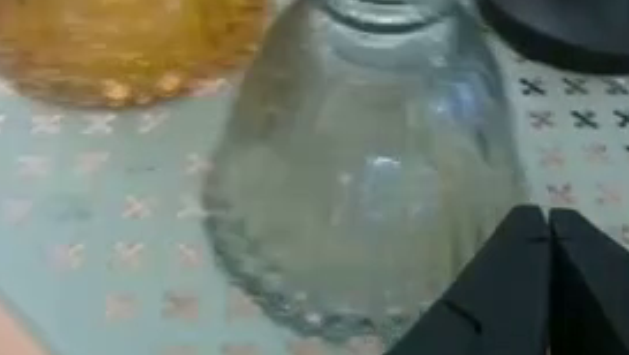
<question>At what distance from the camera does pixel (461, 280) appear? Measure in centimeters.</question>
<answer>7.8 centimeters, roughly.</answer>
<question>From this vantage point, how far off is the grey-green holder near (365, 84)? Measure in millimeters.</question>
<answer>Looks like 125 millimeters.</answer>
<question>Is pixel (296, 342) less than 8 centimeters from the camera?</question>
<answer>No</answer>
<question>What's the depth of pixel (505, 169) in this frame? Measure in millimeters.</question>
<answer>Somewhere near 144 millimeters.</answer>
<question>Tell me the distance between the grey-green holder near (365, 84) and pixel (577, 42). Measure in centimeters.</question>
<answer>roughly 8.5 centimeters</answer>
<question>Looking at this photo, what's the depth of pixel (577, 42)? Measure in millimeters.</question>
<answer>Roughly 184 millimeters from the viewpoint.</answer>
